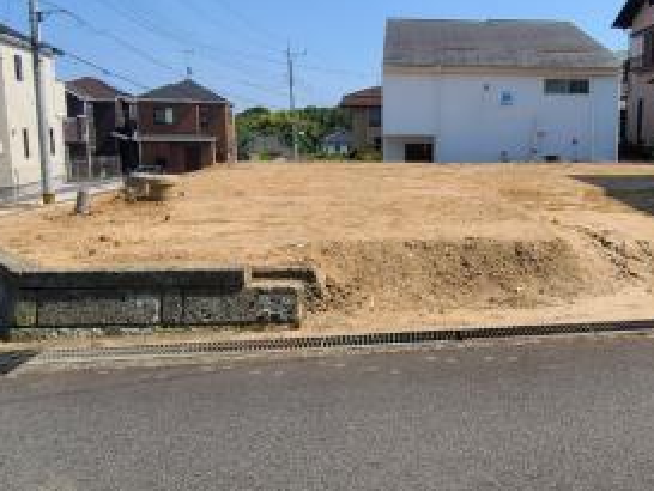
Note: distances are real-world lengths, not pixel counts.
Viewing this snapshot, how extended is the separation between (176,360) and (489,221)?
402cm

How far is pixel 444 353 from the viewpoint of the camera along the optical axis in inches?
184

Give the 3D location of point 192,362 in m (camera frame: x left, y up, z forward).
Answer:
(0.91, -0.83, 5.04)

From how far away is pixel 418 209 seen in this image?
8767 mm

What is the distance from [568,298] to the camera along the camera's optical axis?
5648 millimetres

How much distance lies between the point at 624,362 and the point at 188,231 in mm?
5151

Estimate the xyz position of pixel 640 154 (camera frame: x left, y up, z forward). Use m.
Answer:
(-12.49, 3.61, 24.18)

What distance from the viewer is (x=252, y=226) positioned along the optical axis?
7.93m

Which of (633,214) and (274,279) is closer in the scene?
(274,279)

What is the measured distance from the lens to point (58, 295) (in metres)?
5.89

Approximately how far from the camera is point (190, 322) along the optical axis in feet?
18.9

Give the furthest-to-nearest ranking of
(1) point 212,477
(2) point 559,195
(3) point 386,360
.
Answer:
1. (2) point 559,195
2. (3) point 386,360
3. (1) point 212,477

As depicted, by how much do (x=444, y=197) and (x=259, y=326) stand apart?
17.2ft

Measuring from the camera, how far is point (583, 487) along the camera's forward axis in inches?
108

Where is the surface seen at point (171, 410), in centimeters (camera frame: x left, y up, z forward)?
(86, -95, 413)

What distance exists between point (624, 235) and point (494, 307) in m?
2.37

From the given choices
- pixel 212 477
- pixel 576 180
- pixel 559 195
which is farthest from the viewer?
pixel 576 180

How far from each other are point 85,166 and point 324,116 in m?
23.7

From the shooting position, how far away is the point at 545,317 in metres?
5.22

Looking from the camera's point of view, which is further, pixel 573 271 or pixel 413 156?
pixel 413 156

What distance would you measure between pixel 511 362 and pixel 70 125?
4812 cm

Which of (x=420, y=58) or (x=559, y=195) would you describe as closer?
(x=559, y=195)

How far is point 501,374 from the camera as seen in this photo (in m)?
4.14
